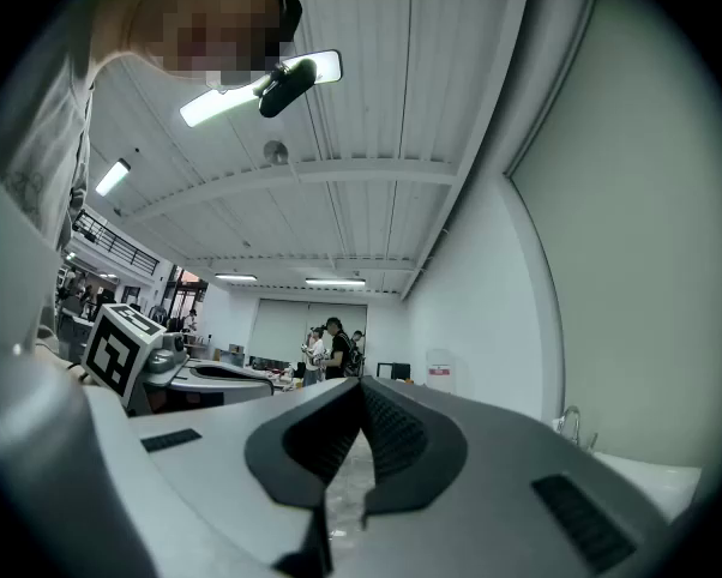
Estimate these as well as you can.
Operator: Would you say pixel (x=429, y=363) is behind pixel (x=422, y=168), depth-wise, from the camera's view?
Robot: yes
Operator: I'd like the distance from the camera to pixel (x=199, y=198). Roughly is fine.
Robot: 5 feet
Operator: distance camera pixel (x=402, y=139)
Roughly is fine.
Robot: 4 feet
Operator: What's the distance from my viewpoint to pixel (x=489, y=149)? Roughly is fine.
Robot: 4 feet
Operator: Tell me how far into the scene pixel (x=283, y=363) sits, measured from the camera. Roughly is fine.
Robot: 15 feet
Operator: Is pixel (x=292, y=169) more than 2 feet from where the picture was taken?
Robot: yes
